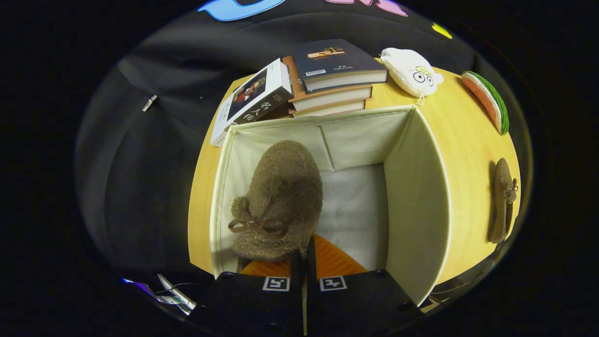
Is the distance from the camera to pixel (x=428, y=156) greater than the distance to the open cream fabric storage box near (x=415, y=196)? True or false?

False

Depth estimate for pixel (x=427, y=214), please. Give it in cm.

Around 9.4 centimeters

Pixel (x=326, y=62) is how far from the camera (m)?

Around 0.242 meters

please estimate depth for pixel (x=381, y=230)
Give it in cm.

Around 20.6 centimeters

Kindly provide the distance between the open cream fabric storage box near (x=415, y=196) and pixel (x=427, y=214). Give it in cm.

Around 3.0 centimeters

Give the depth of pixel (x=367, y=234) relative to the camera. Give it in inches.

Around 8.3 inches

